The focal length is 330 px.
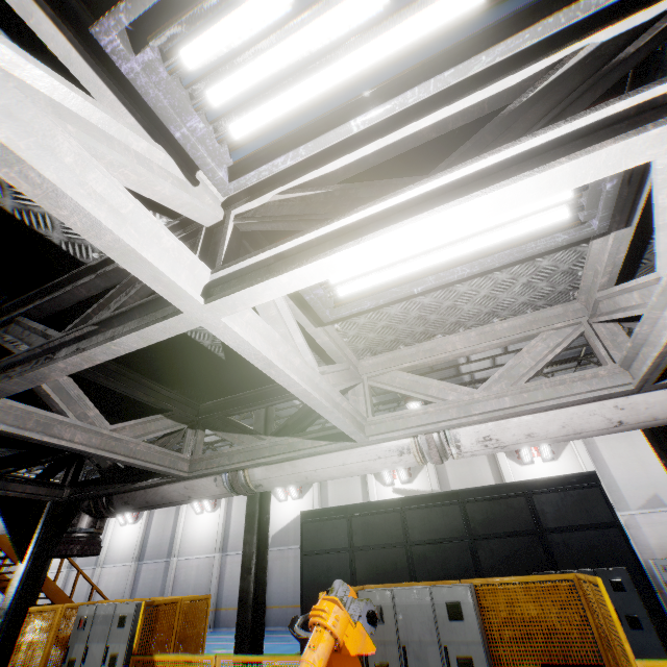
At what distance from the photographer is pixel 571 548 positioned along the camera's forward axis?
30.6 ft

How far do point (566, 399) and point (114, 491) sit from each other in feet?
15.0

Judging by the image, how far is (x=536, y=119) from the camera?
1.15 m

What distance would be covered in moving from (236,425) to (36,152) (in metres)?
3.04

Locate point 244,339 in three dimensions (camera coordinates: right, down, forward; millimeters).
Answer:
(-411, 26, 1539)

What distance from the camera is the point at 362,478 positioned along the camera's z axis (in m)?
22.3

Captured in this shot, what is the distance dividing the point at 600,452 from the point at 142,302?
2319 cm

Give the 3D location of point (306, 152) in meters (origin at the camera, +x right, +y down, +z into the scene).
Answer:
(-0.10, -0.70, 1.29)

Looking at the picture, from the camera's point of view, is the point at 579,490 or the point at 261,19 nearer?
the point at 261,19

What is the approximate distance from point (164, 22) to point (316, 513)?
1402 cm

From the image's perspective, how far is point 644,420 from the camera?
238 centimetres

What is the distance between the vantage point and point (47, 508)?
3939 mm

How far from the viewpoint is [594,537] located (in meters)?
9.25

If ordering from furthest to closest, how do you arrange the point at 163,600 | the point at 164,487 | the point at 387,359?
the point at 163,600 → the point at 164,487 → the point at 387,359

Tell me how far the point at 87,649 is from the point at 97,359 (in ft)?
36.2

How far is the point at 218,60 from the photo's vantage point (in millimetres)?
1093

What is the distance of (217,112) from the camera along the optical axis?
1.22m

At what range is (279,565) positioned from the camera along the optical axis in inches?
852

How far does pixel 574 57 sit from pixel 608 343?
2.06 metres

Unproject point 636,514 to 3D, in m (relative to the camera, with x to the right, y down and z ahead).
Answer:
(14.60, 8.72, 16.08)

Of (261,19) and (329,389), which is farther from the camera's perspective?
(329,389)

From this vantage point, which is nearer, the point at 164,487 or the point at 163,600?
the point at 164,487

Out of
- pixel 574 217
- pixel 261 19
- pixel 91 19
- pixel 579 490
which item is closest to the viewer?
pixel 261 19
